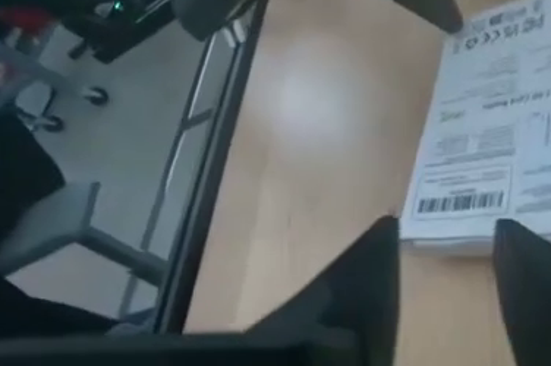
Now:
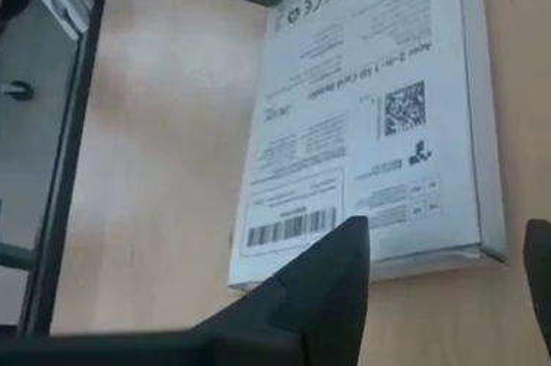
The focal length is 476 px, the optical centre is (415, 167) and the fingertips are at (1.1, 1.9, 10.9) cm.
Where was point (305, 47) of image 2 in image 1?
[481, 69]
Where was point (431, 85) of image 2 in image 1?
out of view
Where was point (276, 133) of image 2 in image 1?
[450, 131]
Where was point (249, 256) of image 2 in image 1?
[418, 220]
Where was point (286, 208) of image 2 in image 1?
[456, 188]
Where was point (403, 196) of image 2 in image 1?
out of view
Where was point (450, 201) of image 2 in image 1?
out of view
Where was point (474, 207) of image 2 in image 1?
out of view
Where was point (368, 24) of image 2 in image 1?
[542, 60]
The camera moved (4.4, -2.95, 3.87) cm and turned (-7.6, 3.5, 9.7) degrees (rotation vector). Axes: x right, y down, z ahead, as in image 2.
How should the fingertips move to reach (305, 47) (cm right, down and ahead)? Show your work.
Match in image 1: (481, 69)
Lens distortion: small
Without the rotation = (481, 69) rotated by (7.6, -3.5, -9.7) degrees = (430, -6)
Disparity in x = 430 − 305 = 125 px
Pixels from centre = 430 − 415 = 15 px
Depth = (focal length × move right − pixels from centre × move ahead) ÷ disparity = (476 × 4.4 − 15 × 3.87) ÷ 125 = (2094.4 − 58.05) ÷ 125 = 2036.35 ÷ 125 = 16.3 cm
Right of the camera = (x − centre x) × depth ÷ focal length = (305 − 415) × 16.3 ÷ 476 = -3.8 cm
Down from the camera = (y − centre y) × depth ÷ focal length = (47 − 167) × 16.3 ÷ 476 = -4.1 cm
Offset = (right, down, depth) − fingertips = (-3.8, -4.1, 16.3) − (1.1, 1.9, 10.9) = (-4.9, -6.0, 5.4) cm
Between the fingers? no
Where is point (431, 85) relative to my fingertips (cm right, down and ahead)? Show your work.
Match in image 1: out of view, so can't triangulate
Depth by eye ≈ 12.8 cm
Right of the camera = (x − centre x) × depth ÷ focal length = (431 − 415) × 12.8 ÷ 476 = 0.4 cm
Down from the camera = (y − centre y) × depth ÷ focal length = (85 − 167) × 12.8 ÷ 476 = -2.2 cm
Offset = (right, down, depth) − fingertips = (0.4, -2.2, 12.8) − (1.1, 1.9, 10.9) = (-0.7, -4.1, 1.9) cm
Between the fingers? no
